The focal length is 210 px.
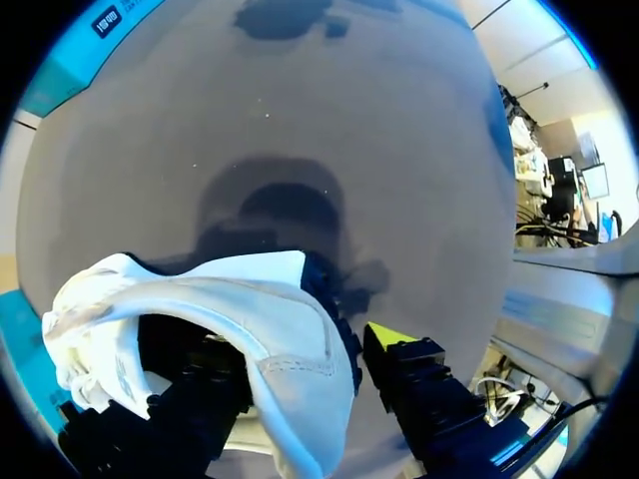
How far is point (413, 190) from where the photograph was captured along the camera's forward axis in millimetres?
158

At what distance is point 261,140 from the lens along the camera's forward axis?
139 mm

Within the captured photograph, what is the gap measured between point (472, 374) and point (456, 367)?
0.06 meters

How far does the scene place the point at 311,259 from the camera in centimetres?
14.5

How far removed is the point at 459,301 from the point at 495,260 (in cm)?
7.3

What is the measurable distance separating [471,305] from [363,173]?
0.586 ft

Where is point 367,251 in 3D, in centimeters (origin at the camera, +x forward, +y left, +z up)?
(15.4, -3.7, -0.6)

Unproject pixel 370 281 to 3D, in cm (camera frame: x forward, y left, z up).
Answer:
(15.6, -4.0, -2.9)

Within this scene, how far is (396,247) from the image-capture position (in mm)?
158

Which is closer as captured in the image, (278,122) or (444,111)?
(278,122)

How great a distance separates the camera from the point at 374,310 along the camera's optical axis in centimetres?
15.8

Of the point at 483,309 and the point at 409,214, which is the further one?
the point at 483,309

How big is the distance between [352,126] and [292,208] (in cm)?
8.3

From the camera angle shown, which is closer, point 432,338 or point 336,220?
point 336,220

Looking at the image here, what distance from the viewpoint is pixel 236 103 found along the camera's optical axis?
13.3cm

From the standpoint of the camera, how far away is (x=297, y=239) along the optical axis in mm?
147

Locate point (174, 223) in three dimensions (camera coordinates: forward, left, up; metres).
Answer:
(0.132, 0.108, 0.016)

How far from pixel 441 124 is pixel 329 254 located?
173 millimetres

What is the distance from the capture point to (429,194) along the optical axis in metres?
0.16

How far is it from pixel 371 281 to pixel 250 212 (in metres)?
0.10

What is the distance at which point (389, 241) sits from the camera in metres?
0.16
